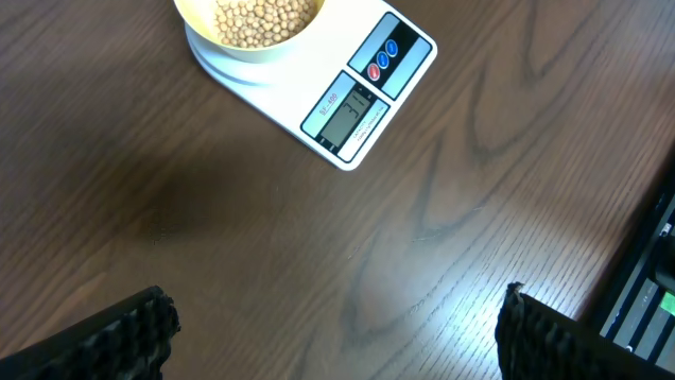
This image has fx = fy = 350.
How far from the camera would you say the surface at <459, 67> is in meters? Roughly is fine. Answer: 0.34 m
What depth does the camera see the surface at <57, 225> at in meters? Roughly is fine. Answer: 0.31 m
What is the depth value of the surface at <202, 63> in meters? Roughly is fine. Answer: 0.31 m
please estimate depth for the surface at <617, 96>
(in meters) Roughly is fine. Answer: 0.34 m
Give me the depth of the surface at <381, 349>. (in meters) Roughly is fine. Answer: 0.30 m
